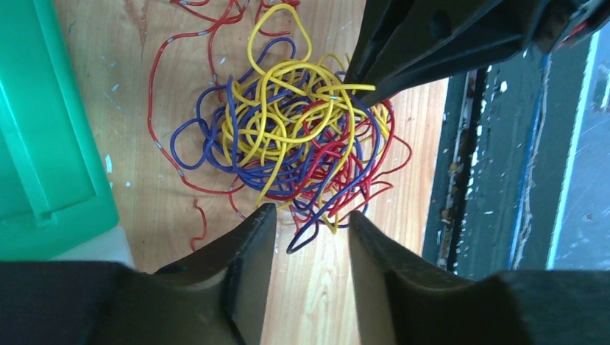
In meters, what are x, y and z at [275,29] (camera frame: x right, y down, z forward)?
(-0.017, -0.082, 0.181)

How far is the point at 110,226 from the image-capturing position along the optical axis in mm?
134

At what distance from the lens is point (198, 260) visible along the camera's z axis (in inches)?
3.28

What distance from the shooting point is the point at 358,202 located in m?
0.216

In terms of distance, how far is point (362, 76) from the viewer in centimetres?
14.0

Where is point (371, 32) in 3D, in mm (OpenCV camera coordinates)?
(26, -54, 121)

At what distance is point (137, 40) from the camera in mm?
159

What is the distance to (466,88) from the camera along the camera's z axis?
0.246m

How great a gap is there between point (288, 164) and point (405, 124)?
108 millimetres

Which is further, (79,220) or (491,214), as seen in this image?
(491,214)

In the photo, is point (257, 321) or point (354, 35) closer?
point (257, 321)

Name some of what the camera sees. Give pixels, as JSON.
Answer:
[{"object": "cables", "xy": [290, 135]}]

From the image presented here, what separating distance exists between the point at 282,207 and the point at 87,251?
99mm

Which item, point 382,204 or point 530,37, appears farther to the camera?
point 382,204

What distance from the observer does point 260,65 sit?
18.1 cm

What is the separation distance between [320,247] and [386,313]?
0.146 m

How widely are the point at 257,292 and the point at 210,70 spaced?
0.122 m

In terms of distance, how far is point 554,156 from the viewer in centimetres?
28.2
